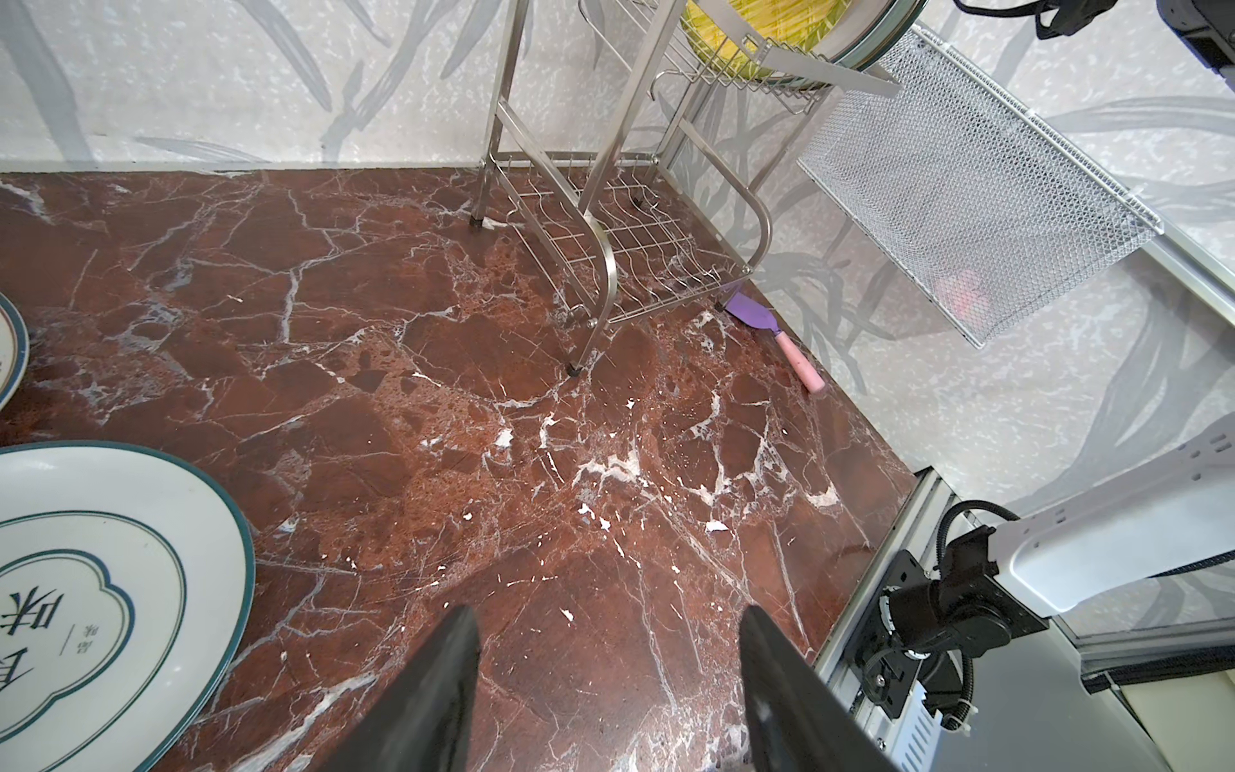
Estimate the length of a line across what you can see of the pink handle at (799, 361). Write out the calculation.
Real size ≈ 10.2 cm
Edges: (780, 333), (819, 390)
Apparent size = sqrt((819 - 780)^2 + (390 - 333)^2) = 69 px
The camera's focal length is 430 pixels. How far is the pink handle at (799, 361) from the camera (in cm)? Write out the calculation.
Depth = focal length * real size / apparent size = 430 * 10.2 / 69 = 63.6 cm
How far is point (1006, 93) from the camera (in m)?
0.52
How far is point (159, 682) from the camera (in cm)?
24.5
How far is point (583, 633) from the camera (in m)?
0.36
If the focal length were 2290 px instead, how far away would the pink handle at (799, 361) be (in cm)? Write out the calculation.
Depth = focal length * real size / apparent size = 2290 * 10.2 / 69 = 338.5 cm
